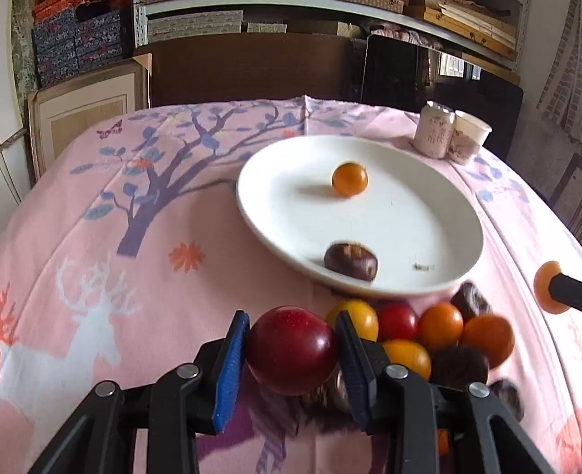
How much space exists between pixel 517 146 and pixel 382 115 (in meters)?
1.21

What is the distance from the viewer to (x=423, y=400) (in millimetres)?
61

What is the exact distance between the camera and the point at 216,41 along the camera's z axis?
87.1 centimetres

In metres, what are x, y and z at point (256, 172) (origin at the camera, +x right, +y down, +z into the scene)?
(-0.036, -0.067, 0.284)

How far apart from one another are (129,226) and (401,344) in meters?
0.26

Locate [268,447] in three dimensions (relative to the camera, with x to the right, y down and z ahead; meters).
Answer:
(-0.013, 0.121, 0.129)

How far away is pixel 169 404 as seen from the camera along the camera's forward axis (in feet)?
0.19

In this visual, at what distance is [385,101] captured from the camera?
102.9cm

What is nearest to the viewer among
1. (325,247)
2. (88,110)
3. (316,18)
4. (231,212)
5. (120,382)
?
(120,382)

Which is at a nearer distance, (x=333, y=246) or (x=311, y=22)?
(x=333, y=246)

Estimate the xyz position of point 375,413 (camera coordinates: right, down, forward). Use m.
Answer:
(0.023, 0.047, 0.062)

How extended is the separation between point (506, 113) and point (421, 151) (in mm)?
1259

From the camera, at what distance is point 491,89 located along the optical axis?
1.04 m

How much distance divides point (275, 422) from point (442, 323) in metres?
0.13

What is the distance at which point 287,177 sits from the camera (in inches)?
12.28

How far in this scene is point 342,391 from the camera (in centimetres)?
13.9

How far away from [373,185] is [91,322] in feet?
1.07

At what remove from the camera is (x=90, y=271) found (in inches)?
8.00

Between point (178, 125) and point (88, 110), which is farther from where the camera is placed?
point (88, 110)

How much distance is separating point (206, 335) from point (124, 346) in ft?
0.21

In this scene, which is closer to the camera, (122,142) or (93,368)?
(93,368)

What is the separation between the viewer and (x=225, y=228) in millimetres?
257

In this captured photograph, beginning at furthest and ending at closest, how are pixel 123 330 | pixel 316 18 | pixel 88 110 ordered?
pixel 316 18
pixel 88 110
pixel 123 330
